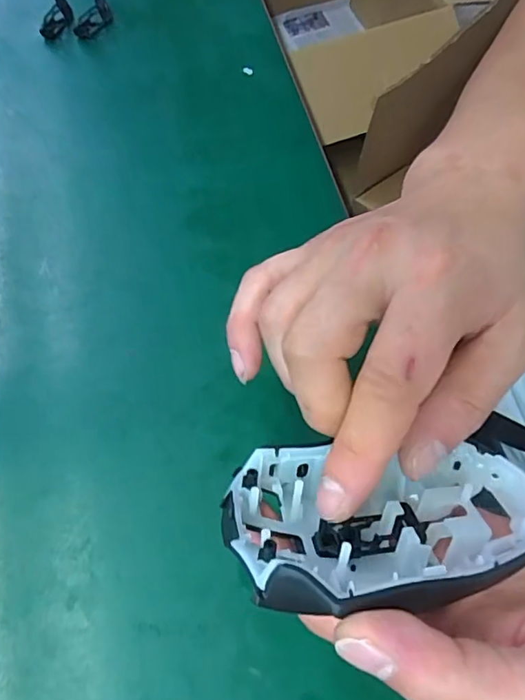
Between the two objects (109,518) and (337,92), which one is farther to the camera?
(337,92)

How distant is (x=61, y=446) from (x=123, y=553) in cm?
6.8

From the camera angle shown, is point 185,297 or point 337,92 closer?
point 185,297

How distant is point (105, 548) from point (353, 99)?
3.025ft

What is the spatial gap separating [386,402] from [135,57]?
393 mm

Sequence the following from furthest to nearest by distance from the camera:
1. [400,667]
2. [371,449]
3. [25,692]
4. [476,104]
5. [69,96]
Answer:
[69,96] > [476,104] > [25,692] > [371,449] > [400,667]

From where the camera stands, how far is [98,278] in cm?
33.5

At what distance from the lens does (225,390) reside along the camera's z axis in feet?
1.012

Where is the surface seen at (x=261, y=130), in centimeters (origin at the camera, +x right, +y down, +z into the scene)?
(-0.1, -17.7, 40.6)

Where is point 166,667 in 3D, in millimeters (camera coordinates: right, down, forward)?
(-46, 149, 247)

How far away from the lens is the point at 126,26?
0.432 metres

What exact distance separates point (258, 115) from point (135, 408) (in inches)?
10.32

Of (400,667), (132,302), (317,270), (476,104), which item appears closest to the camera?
(400,667)

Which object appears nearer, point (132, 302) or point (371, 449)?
point (371, 449)

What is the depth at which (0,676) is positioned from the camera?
0.239 meters

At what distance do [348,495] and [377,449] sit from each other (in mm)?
19

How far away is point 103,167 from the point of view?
1.222 ft

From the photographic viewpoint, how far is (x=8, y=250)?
1.092 ft

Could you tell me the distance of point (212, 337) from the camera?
32.3 centimetres

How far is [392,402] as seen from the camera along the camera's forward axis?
17.6cm

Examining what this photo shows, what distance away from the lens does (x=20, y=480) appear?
276mm

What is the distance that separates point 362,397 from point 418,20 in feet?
3.171

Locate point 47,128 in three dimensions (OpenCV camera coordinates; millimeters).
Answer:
(-167, -172, 383)
